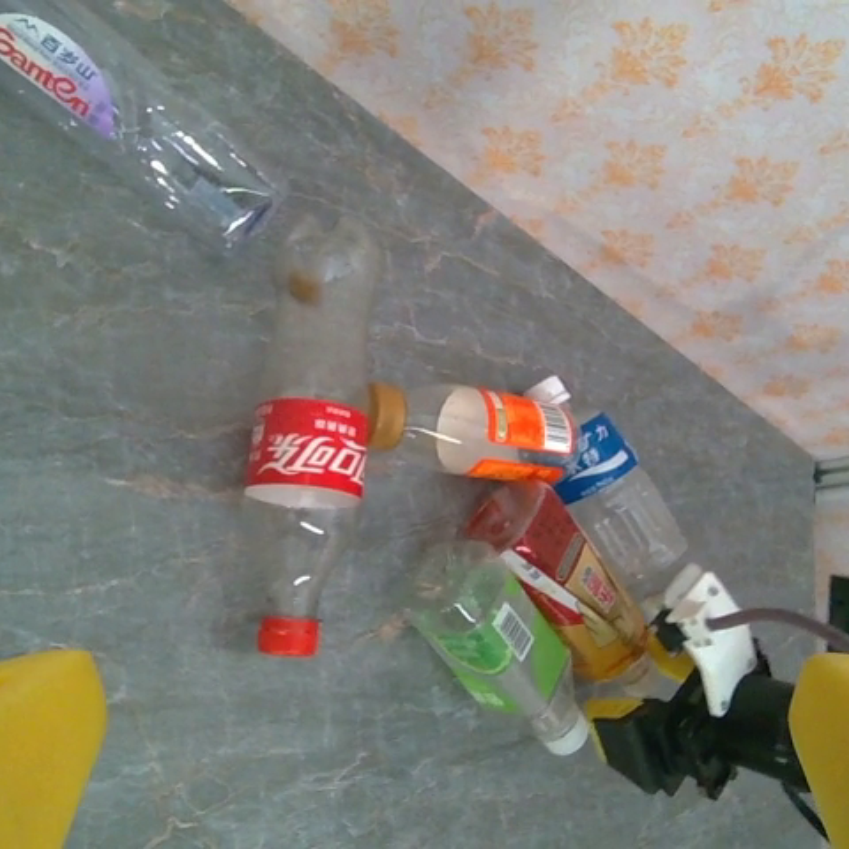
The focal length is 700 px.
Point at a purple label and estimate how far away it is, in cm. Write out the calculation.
Location: (103, 101)
Opposite edges: (43, 89), (77, 44)
Size in pixels = sqrt((77 - 43)^2 + (89 - 44)^2) = 56 px
Actual size: about 2.6 cm
Depth = focal length * actual size / size in pixels = 700 * 2.6 / 56 = 32.5 cm
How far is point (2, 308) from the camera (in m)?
0.328
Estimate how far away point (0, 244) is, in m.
0.333
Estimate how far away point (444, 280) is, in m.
0.515
